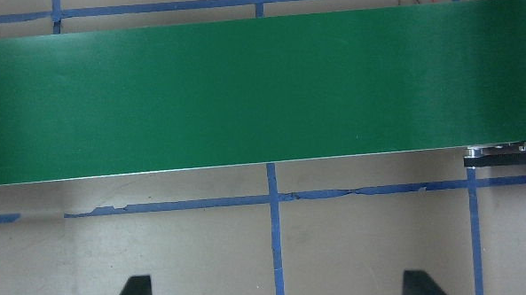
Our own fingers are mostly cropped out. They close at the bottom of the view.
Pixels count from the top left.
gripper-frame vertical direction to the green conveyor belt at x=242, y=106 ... Up
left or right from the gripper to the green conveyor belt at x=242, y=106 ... Left
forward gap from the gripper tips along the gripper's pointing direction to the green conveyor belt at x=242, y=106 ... 26.3cm
